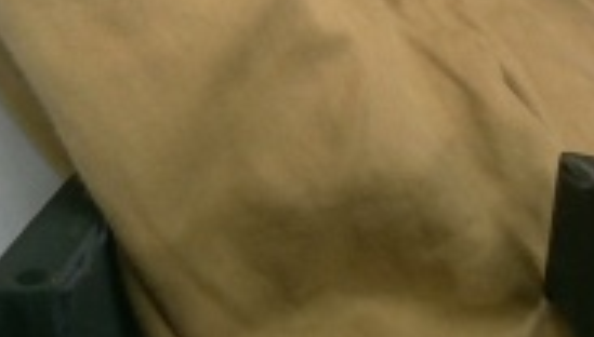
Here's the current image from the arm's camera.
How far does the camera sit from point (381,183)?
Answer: I'd say 8.8 centimetres.
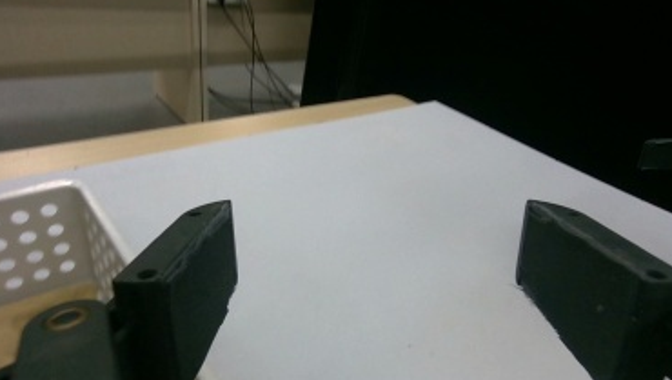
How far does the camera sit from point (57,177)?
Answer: I'd say 39.5 centimetres.
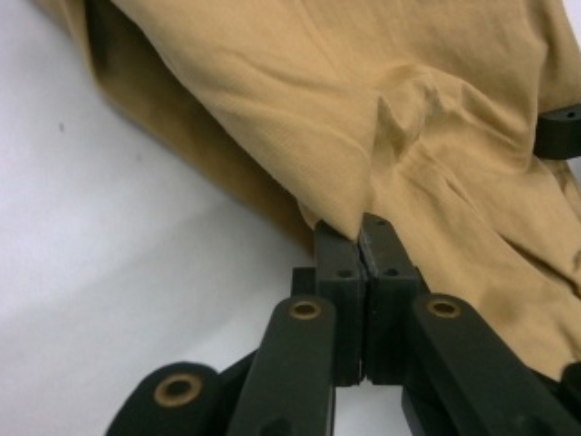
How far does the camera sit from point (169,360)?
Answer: I'd say 11.2 centimetres.
